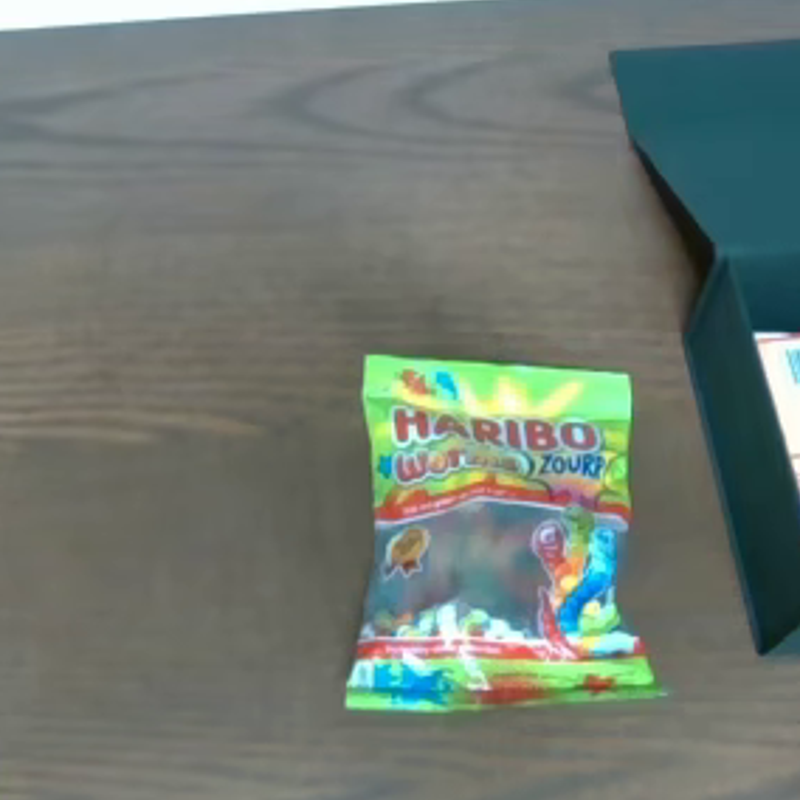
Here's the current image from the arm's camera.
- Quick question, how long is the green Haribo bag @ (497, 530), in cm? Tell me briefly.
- Judging from the image, the green Haribo bag @ (497, 530) is about 17.3 cm long.
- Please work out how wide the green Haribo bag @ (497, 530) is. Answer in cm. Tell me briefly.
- The span of the green Haribo bag @ (497, 530) from edge to edge is 12.2 cm.
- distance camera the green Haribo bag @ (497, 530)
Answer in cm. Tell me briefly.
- The green Haribo bag @ (497, 530) appears at a camera distance of 43.4 cm.
